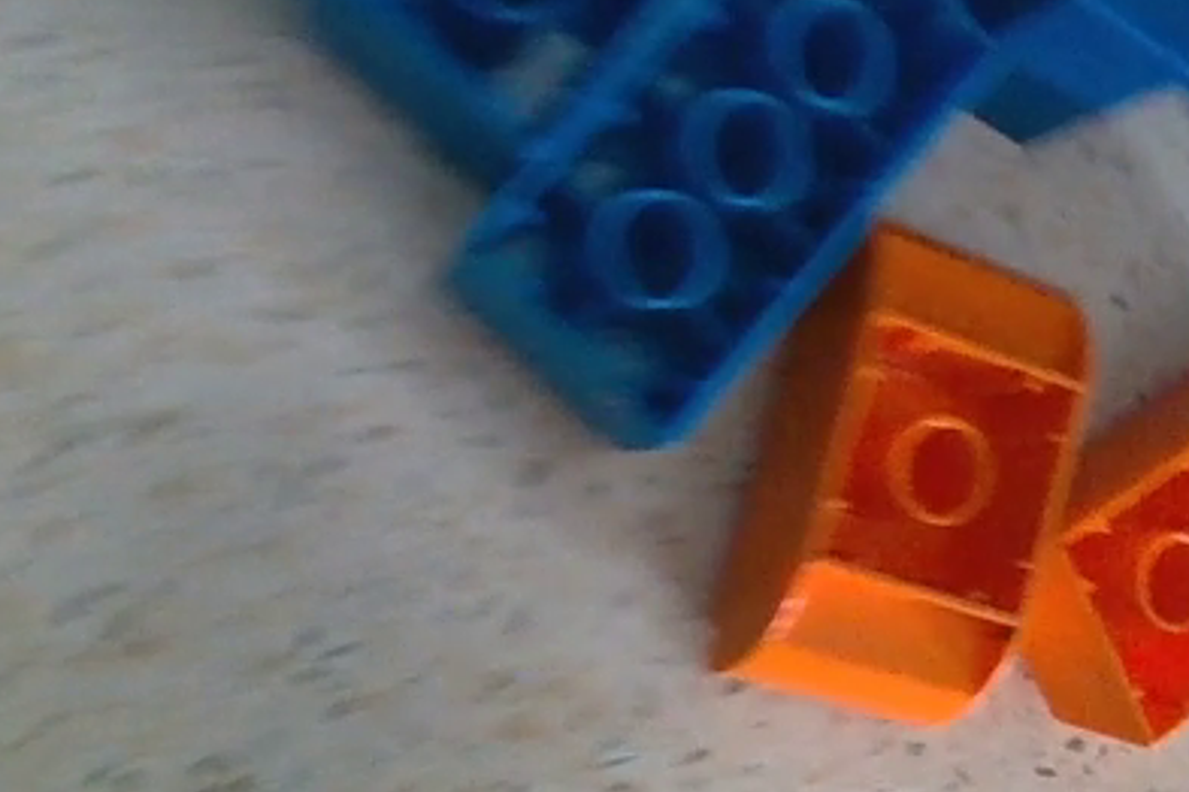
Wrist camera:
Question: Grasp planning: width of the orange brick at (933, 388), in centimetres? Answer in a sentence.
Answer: The span of the orange brick at (933, 388) from edge to edge is 4 cm.

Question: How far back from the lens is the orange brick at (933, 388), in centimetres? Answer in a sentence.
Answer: The depth of the orange brick at (933, 388) is 14 cm.

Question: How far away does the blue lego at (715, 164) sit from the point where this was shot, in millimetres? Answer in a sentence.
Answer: The blue lego at (715, 164) has a depth from the camera of 134 mm.

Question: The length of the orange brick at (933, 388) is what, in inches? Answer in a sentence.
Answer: Tip to tip, the orange brick at (933, 388) measures about 2 in.

